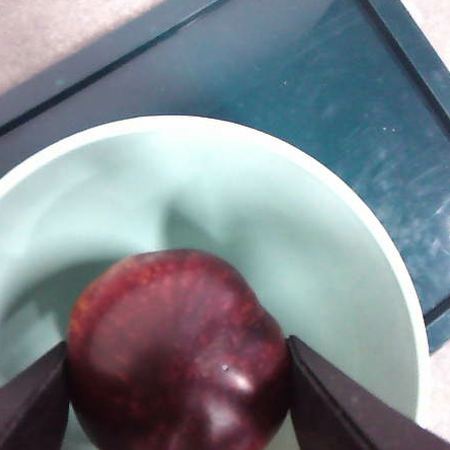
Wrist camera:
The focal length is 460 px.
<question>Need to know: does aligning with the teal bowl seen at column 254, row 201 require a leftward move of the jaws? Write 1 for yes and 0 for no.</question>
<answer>0</answer>
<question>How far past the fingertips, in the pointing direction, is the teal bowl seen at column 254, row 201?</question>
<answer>approx. 25 mm</answer>
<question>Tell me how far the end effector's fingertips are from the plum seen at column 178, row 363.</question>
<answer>approx. 27 mm</answer>
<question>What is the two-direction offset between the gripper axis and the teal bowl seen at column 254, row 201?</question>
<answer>right: 21 mm, up: 35 mm</answer>
